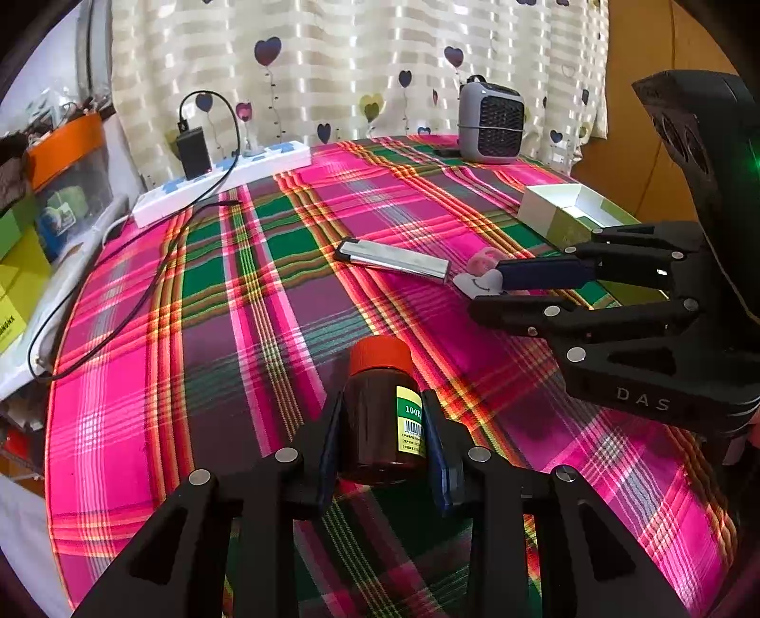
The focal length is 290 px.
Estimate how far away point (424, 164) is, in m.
0.36
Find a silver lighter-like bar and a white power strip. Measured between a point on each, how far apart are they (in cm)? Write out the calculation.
Silver lighter-like bar: at (370, 254), depth ≈ 19.5 cm
White power strip: at (172, 196), depth ≈ 27.2 cm
Gap in the image plane ≈ 27.4 cm
Depth gap = 27.2 − 19.5 = 7.7 cm
Total distance = √(gap in the image plane² + depth gap²) = √(27.4² + 7.7²) = 28.5 cm
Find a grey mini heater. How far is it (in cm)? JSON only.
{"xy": [492, 112], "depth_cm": 31.6}
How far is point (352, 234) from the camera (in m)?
0.23
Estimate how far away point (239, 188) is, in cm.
31.1
